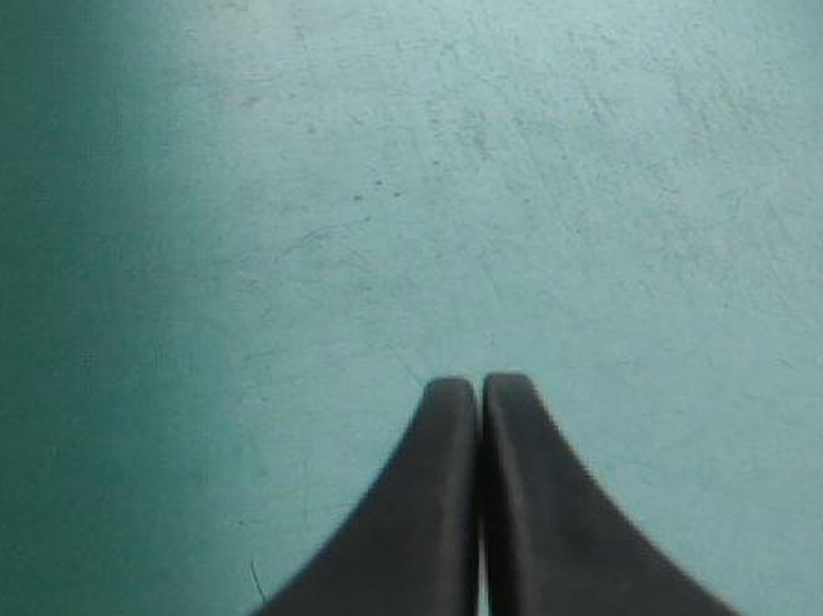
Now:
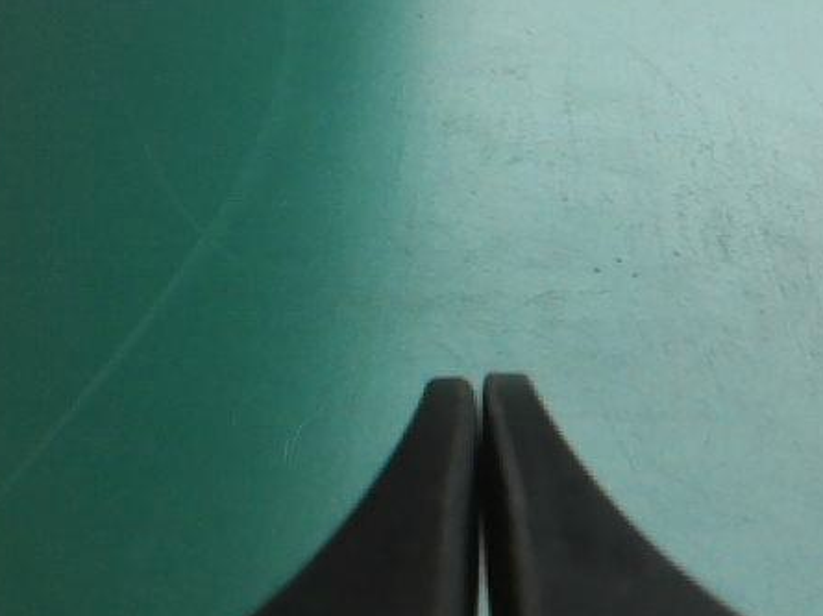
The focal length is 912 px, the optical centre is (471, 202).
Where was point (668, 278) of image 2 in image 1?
[431, 189]
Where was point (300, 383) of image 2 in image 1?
[45, 401]
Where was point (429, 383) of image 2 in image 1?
[195, 362]
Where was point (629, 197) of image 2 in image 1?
[379, 114]
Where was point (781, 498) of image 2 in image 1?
[569, 379]
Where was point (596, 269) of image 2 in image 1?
[356, 197]
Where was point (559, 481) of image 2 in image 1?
on the gripper
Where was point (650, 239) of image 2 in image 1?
[406, 154]
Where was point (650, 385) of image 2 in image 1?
[429, 302]
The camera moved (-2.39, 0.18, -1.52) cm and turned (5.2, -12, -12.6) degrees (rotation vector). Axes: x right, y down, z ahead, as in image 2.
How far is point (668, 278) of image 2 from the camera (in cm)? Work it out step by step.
Same point in image 1: (431, 189)
Lens distortion: small
With the camera's turn undone = (431, 189) rotated by (-5.2, 12, 12.6) degrees = (617, 285)
Parallax in x = 617 - 668 = -51 px
Pixels from centre = 617 - 471 = 146 px
Depth = (focal length * move right - pixels from centre * move ahead) / parallax = (912 * (-2.39) - 146 * (-1.52)) / (-51) = (-2179.68 - (-221.92)) / (-51) = -1957.76 / (-51) = 38.4 cm
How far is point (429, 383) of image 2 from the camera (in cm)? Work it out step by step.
Same point in image 1: (195, 362)
Lens distortion: small
With the camera's turn undone = (195, 362) rotated by (-5.2, 12, 12.6) degrees = (354, 397)
Parallax in x = 354 - 429 = -75 px
Pixels from centre = 354 - 471 = -117 px
Depth = (focal length * move right - pixels from centre * move ahead) / parallax = (912 * (-2.39) - (-117) * (-1.52)) / (-75) = (-2179.68 - 177.84) / (-75) = -2357.52 / (-75) = 31.4 cm
